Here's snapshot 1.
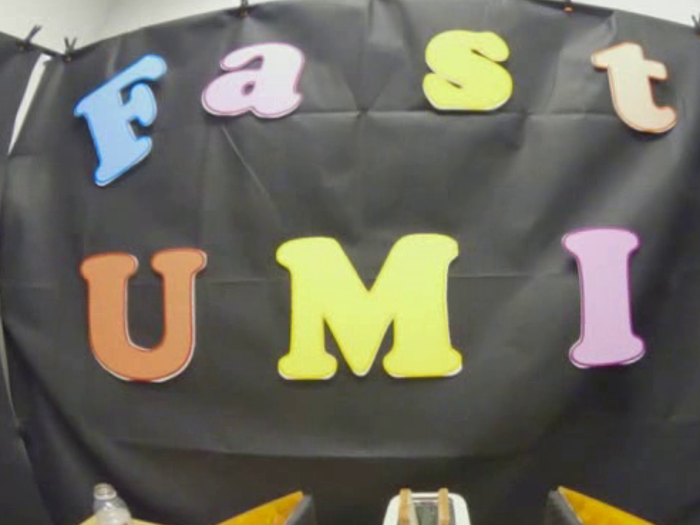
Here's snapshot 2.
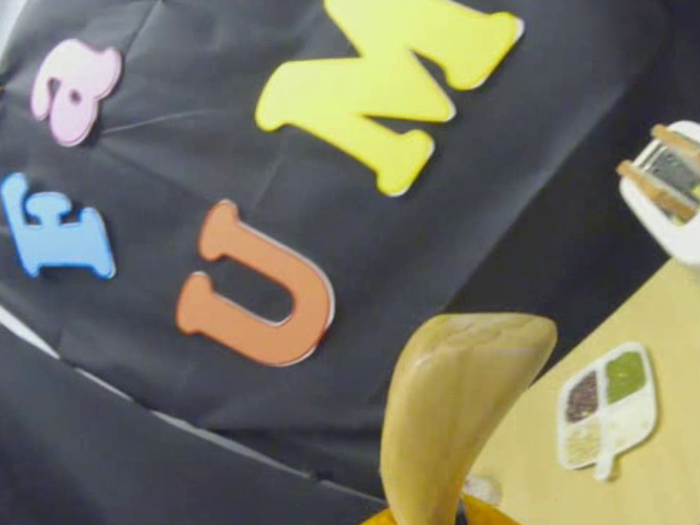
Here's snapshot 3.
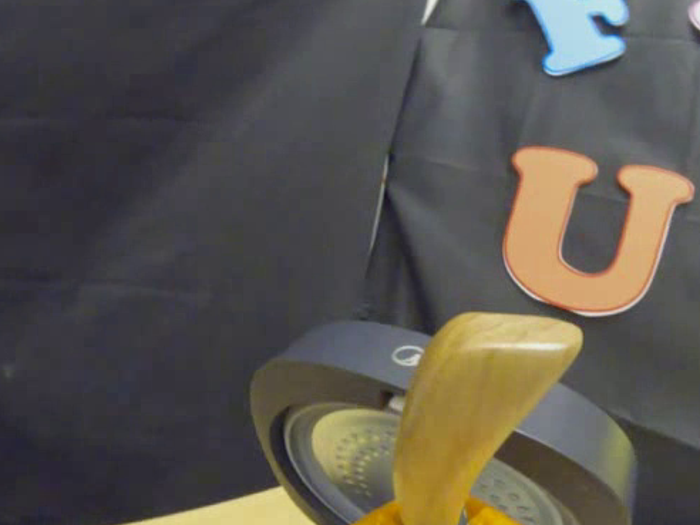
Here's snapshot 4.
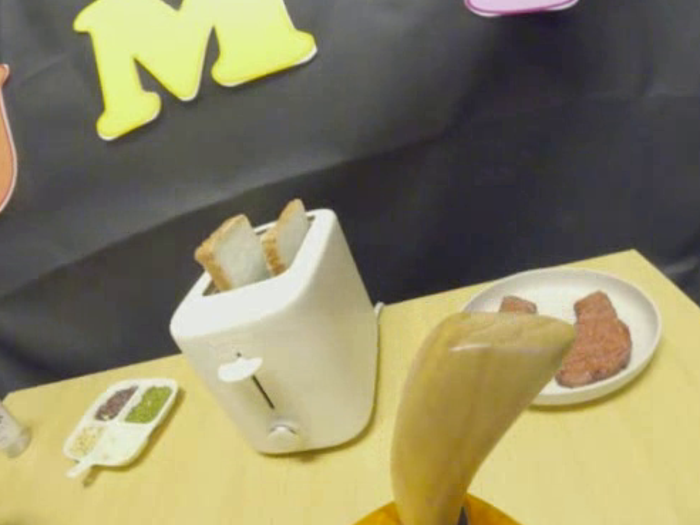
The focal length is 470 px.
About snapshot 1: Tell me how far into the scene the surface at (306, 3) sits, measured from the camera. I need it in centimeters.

105.0 centimeters

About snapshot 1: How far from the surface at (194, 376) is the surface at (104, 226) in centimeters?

44.7 centimeters

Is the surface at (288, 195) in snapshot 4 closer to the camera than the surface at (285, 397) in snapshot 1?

yes

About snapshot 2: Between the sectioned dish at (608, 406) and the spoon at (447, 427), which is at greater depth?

the sectioned dish

